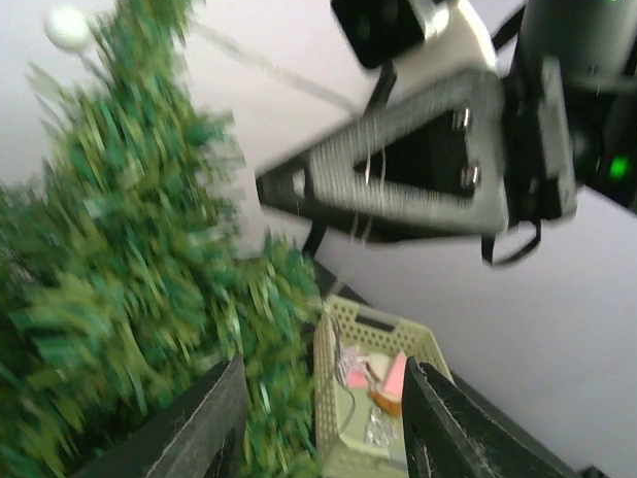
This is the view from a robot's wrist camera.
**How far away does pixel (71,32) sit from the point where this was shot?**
~44.2 centimeters.

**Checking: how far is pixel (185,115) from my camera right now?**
~15.9 centimeters.

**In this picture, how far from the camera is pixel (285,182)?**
~15.6 centimeters.

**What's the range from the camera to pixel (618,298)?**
~67.0 centimeters.

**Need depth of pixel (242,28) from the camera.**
~58.6 centimeters.

